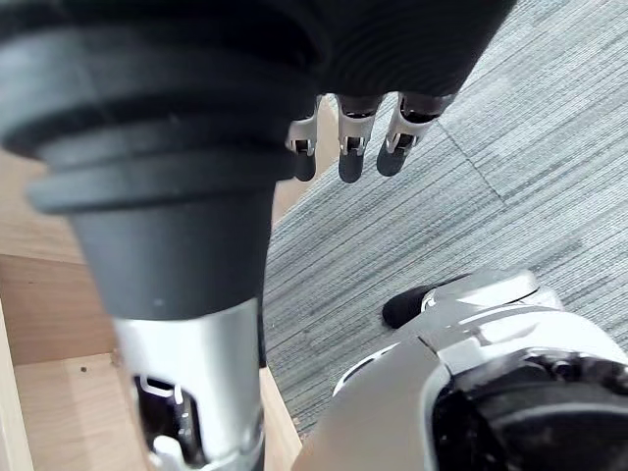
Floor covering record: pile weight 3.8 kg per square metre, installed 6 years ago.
Need depth of the carpet at (490,147) from the camera. Answer in cm. Roughly is fine. Don't use digits.
Answer:
Fifty-eight centimetres.
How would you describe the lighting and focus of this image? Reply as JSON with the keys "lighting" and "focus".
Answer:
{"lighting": "bright", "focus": "nearest parts blurry"}
What distance is there between the carpet at (490,147) and the point at (249,441) (cm)? Roughly is fine. Don't use digits.
Answer:
Sixty-eight centimetres.
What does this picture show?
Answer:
It shows a close-up of black and silver robotic hand parts above a grey carpeted floor, with a light wooden structure on the left.
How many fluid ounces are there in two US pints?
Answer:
There are 32 US fluid ounces in two US pints.
In this picture, how far from the camera is the point at (542,393) (cm)? Roughly is fine. Don't use digits.
Answer:
Eight centimetres.
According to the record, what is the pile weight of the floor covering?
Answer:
The pile weight of the floor covering is 3.8 kg per square metre.
